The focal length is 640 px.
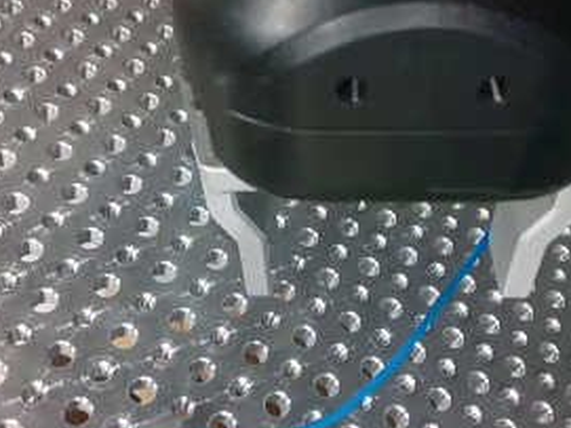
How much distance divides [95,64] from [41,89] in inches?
1.06

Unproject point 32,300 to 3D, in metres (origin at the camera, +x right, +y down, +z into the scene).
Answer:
(-0.083, 0.029, 0.219)

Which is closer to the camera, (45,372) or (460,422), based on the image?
(45,372)

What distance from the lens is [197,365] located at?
220 mm

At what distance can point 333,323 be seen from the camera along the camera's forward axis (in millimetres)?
242

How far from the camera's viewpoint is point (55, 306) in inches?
8.64

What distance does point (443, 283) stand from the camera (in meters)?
0.27

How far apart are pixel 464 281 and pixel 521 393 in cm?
5.2

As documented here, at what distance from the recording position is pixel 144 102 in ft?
0.93

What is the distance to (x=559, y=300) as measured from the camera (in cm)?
27.9

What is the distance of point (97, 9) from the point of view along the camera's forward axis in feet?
0.99

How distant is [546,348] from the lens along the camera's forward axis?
0.26m

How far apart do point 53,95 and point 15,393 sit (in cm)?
12.3

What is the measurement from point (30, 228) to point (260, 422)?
105 mm

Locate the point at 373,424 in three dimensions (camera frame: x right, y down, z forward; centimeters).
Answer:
(3.1, 7.5, 22.3)

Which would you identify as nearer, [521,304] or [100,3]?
[521,304]
